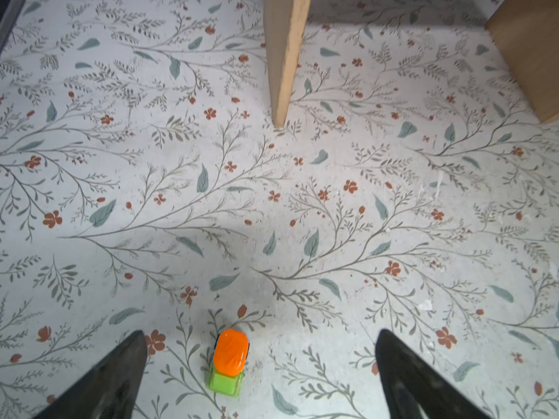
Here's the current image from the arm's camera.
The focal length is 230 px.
Guess how far the orange-and-green car at (229, 360) is from the lens. Give it in mm. Answer in a sentence.
The picture puts the orange-and-green car at (229, 360) at a depth of 180 millimetres.
Depth difference? pixel (470, 287) vs. pixel (435, 379). Give it in mm. Answer in a sentence.
Measured from the camera, pixel (470, 287) sits behind pixel (435, 379) by 195 millimetres.
Depth to pixel (247, 319), please. Give it in mm. Answer in a sentence.
The distance between the lens and pixel (247, 319) is 224 millimetres.
Is pixel (156, 157) further back in the scene than pixel (108, 47)?
no
distance camera pixel (180, 210)
Give it in mm. Answer in a sentence.
The camera's distance to pixel (180, 210) comes out to 251 millimetres.
Depth to pixel (113, 154), please. Give it in mm. Answer in a sentence.
Looking through the camera, pixel (113, 154) is about 263 millimetres away.
